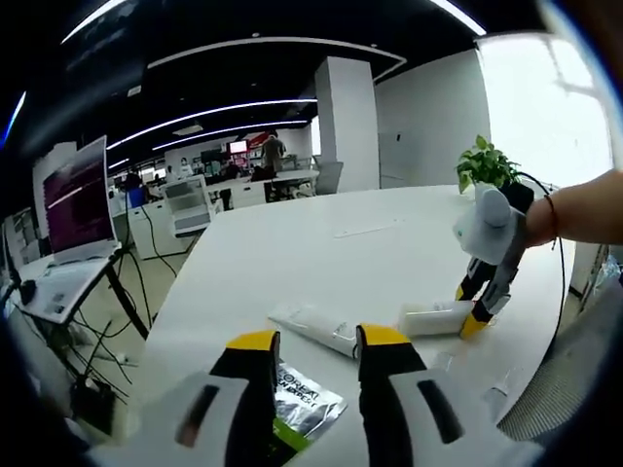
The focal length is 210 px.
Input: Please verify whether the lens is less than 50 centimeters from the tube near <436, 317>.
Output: Yes.
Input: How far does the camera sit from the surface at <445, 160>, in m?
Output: Its depth is about 2.411 meters.
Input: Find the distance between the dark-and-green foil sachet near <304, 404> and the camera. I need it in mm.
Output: Roughly 165 millimeters.
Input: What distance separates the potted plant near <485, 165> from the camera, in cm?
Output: That's 72.0 centimeters.
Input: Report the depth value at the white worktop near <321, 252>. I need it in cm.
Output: Close to 50.8 centimeters.
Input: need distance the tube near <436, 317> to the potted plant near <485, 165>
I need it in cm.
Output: It's about 96.2 centimeters.
